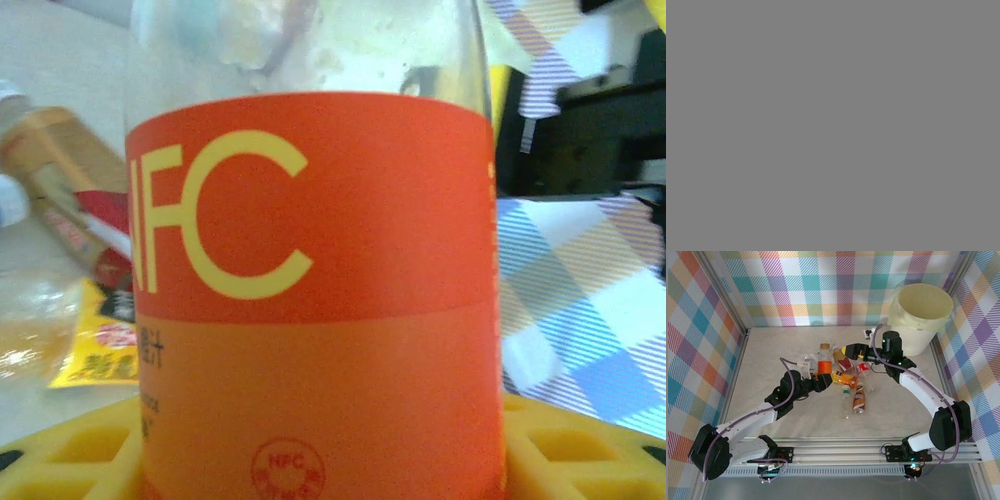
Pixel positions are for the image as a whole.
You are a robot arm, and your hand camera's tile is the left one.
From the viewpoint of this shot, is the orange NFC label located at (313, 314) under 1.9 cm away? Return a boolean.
False
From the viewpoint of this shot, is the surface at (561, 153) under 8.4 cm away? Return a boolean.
False
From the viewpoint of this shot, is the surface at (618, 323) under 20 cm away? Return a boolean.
False
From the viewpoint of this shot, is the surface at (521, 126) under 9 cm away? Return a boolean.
False
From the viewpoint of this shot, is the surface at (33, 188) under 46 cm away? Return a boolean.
True
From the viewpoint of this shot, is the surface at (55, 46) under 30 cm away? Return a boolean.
False
